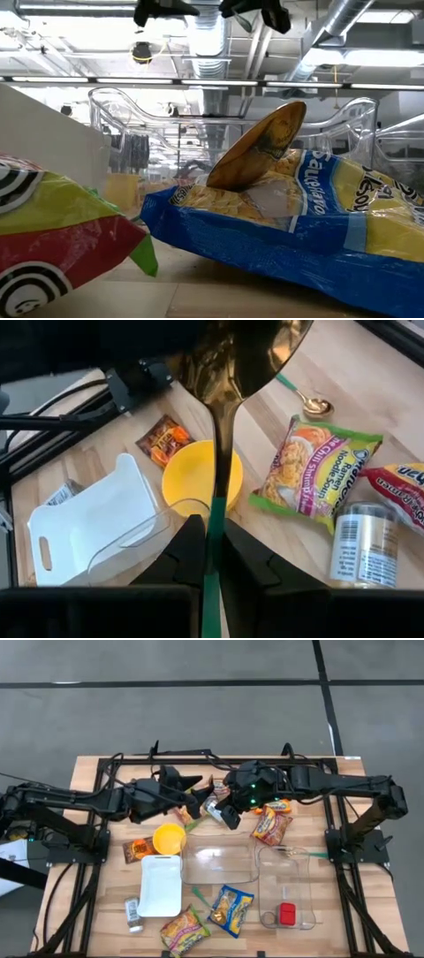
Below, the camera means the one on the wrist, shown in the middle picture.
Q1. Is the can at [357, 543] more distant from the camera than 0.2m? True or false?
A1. True

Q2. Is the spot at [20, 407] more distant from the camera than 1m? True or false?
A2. True

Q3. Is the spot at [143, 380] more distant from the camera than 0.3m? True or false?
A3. True

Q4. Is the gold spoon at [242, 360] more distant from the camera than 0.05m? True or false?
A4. True

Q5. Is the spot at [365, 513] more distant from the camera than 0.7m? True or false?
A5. False

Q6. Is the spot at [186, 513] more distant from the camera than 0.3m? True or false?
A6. True

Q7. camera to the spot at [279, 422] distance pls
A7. The distance from the camera to the spot at [279, 422] is 0.460m.

